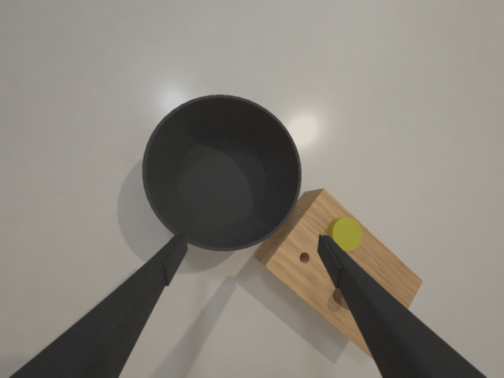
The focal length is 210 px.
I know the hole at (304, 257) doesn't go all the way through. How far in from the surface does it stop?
12mm
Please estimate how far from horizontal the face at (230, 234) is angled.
69 degrees
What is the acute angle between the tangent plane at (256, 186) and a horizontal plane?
0 degrees
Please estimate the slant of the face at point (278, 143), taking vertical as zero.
9 degrees
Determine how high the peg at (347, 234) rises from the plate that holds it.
8mm
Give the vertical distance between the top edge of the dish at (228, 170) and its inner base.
47mm
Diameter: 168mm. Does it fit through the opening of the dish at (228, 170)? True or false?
false
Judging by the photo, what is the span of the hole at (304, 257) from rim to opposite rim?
9mm
